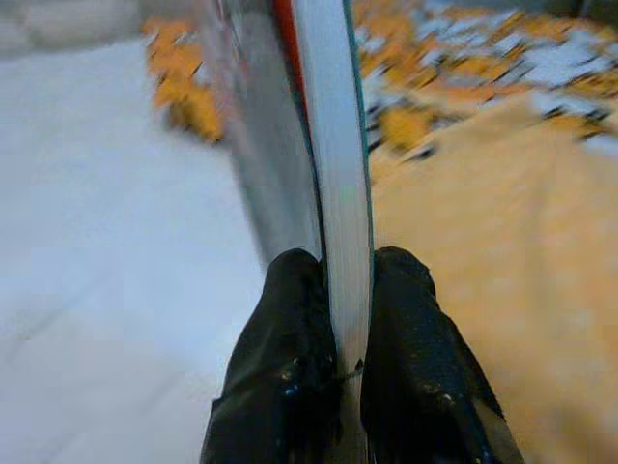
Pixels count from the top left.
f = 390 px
Measured from the camera, the surface at column 128, row 327 is 28.1 centimeters away.
Measured from the camera, the surface at column 508, row 240 is 24.2 centimeters away.
Measured from the camera, the surface at column 380, row 304 is 6.5 centimeters away.
Measured from the camera, the surface at column 316, row 68 is 6.1 centimeters away.
Measured from the camera, the surface at column 587, row 209 is 25.3 centimeters away.
